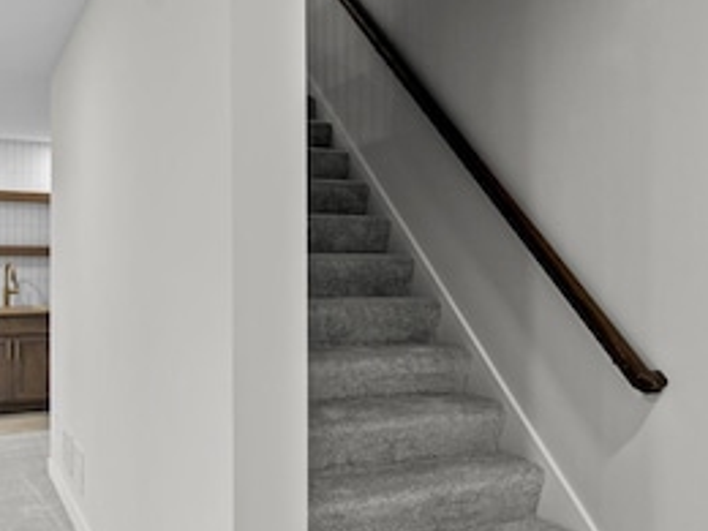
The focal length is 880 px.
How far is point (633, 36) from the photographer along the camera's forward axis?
2.32 m

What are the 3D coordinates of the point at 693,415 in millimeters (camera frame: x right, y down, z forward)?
(861, 381, 2136)

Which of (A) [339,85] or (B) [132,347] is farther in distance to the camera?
(A) [339,85]

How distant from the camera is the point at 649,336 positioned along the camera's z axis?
2.28 meters

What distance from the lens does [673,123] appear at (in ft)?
7.15

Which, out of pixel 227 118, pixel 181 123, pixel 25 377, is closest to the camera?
pixel 227 118

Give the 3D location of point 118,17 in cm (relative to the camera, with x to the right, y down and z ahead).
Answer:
(-73, -80, 298)

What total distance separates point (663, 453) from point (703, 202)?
2.20ft

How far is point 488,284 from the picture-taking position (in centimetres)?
306

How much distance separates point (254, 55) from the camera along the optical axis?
71.7 inches

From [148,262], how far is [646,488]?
4.87 ft

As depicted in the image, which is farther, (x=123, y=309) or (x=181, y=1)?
(x=123, y=309)

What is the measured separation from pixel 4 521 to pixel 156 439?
2.12 m

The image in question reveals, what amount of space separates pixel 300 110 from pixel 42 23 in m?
2.59

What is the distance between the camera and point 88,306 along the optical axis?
353 centimetres

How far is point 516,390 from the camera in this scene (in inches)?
114

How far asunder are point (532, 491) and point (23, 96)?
14.0ft

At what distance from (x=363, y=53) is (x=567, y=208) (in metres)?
1.90

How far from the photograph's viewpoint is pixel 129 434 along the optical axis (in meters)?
2.81

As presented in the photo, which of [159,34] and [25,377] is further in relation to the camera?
[25,377]

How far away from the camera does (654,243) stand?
7.41 ft

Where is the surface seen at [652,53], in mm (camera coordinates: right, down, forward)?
(796, -567, 2249)

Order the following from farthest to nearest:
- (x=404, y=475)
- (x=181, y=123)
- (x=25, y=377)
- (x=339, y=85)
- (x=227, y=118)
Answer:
(x=25, y=377) → (x=339, y=85) → (x=404, y=475) → (x=181, y=123) → (x=227, y=118)
